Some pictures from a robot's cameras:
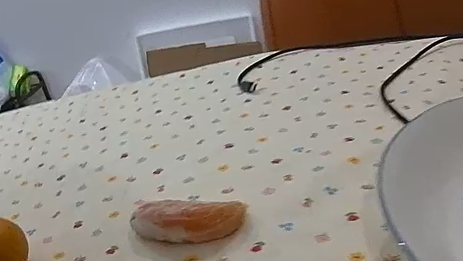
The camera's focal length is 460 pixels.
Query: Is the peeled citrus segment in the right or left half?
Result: left
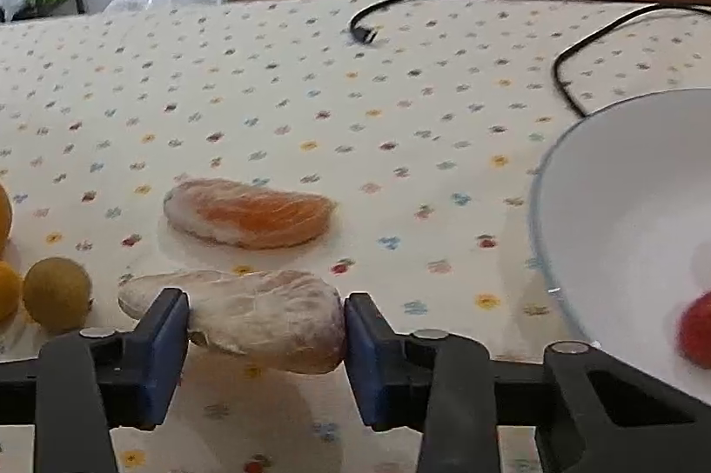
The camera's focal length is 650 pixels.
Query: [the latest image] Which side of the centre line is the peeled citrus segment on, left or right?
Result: left
